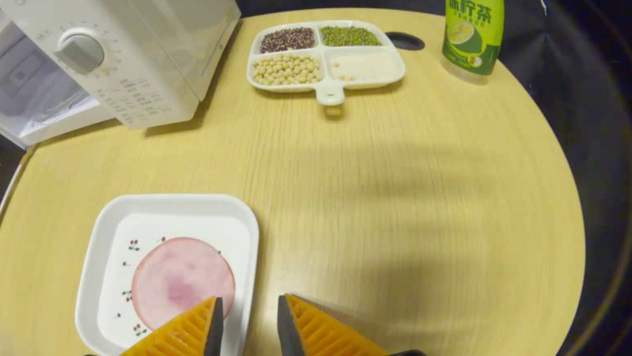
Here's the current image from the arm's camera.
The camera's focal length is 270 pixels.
Which one is closer to the lens, the point at 274,300 or the point at 388,208, in this image? Reply in plain English. -> The nearer to the camera, of the point at 274,300 and the point at 388,208, is the point at 274,300.
I'd like the distance from the camera to the point at 81,332. Reply in plain English. -> The depth of the point at 81,332 is 102 millimeters.
In three-dimensional space, how far apart are the point at 247,327 and the point at 274,300? Reply in plain English. -> A string stretched from the point at 247,327 to the point at 274,300 would measure 27 millimeters.
dist the point at 208,121 to the point at 259,165? Reply in plain English. -> The distance separating the point at 208,121 and the point at 259,165 is roughly 85 millimeters.
For this photo, is the point at 247,327 or the point at 208,121 closer to the camera? Reply in plain English. -> The nearer to the camera, of the point at 247,327 and the point at 208,121, is the point at 247,327.
What distance separates the point at 274,308 from the camera? Reply in plain English. -> Seen from the camera, the point at 274,308 lies at a depth of 140 millimeters.
Looking at this photo, what's the depth of the point at 259,165? Reply in plain English. -> The point at 259,165 lies at roughly 199 millimeters from the camera.
